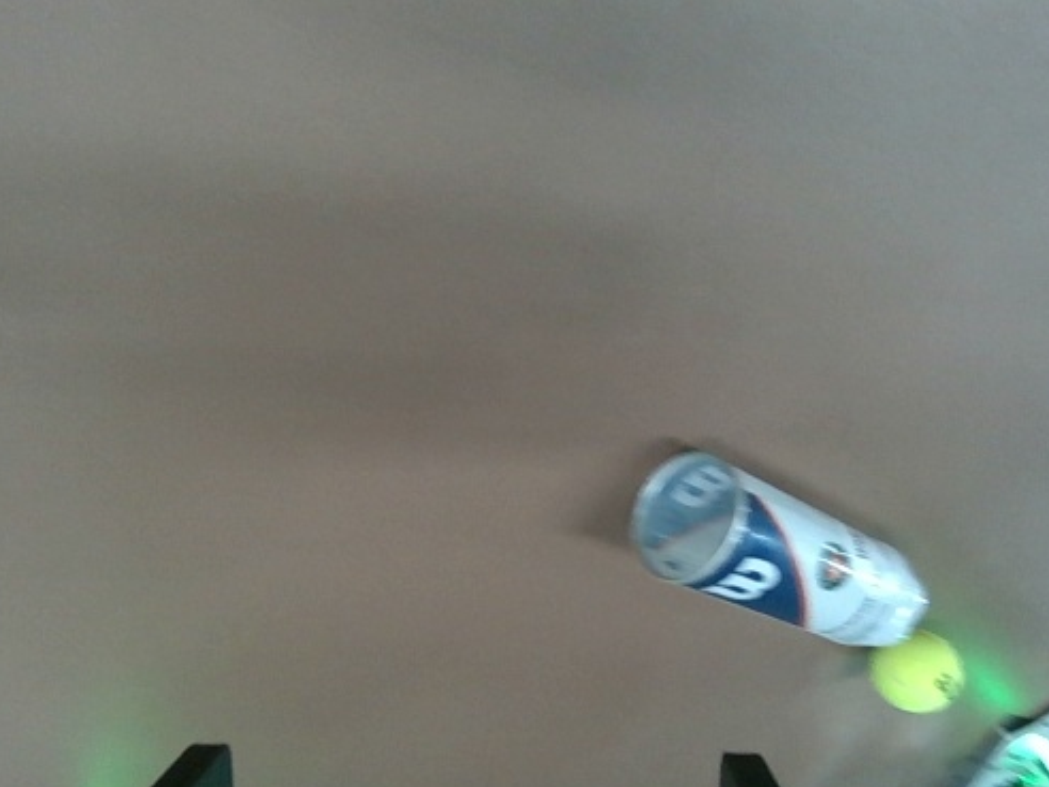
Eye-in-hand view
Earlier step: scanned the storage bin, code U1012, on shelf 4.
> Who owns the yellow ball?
The photo can't show who owns it.
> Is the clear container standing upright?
No, it's on its side
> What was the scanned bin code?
U1012
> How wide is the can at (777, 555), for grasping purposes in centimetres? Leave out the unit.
7.0
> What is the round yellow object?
A ball
